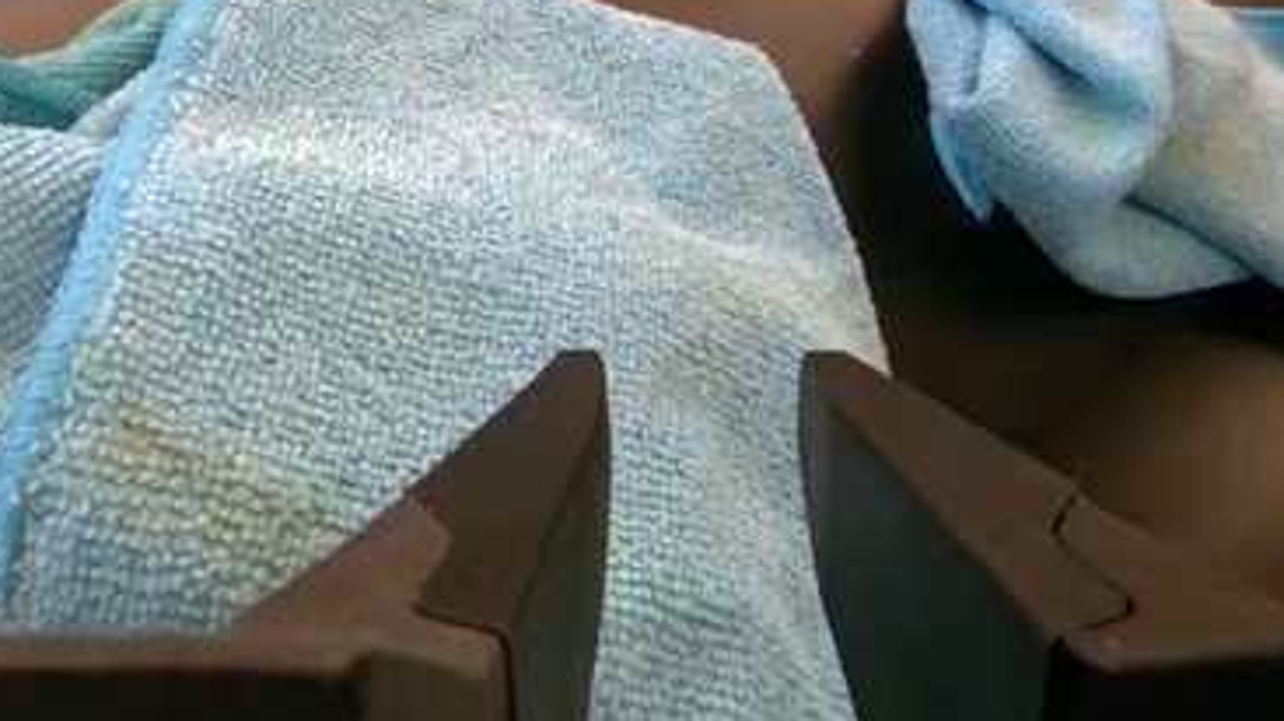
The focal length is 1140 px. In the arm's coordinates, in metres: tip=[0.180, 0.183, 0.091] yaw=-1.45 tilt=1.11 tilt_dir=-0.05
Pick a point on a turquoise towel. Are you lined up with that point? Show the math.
Turquoise towel: pixel (85, 334)
Spot straight below the gripper: (466, 707)
Error right in the image ≈ -0.060 m
Error up in the image ≈ 0.013 m
Image right, in the arm's axes = (cos(yaw), sin(yaw)) = (cos(-1.45), sin(-1.45)) = (0.121, -0.993)
Image up, in the arm's axes = (-sin(yaw), cos(yaw)) = (0.993, 0.121)
Move = error right * image right + error up * image up = -0.060 * (0.121, -0.993) + 0.013 * (0.993, 0.121) = (0.006, 0.061) m
Target = tip + move = (0.180, 0.183) + (0.006, 0.061) = (0.186, 0.244) m
Length of the move = sqrt(0.006^2 + 0.061^2) = 0.061 m
Lined up (within 0.02 m)? 0.061 >= 0.02, so no
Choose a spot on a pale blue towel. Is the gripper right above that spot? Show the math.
Pale blue towel: pixel (1173, 131)
Spot straight below the gripper: (466, 707)
Error right in the image ≈ 0.163 m
Error up in the image ≈ 0.147 m
Image right, in the arm's axes = (cos(yaw), sin(yaw)) = (cos(-1.45), sin(-1.45)) = (0.121, -0.993)
Image up, in the arm's axes = (-sin(yaw), cos(yaw)) = (0.993, 0.121)
Move = error right * image right + error up * image up = 0.163 * (0.121, -0.993) + 0.147 * (0.993, 0.121) = (0.166, -0.144) m
Target = tip + move = (0.180, 0.183) + (0.166, -0.144) = (0.346, 0.039) m
Length of the move = sqrt(0.166^2 + (-0.144)^2) = 0.220 m
Lined up (within 0.02 m)? 0.220 >= 0.02, so no
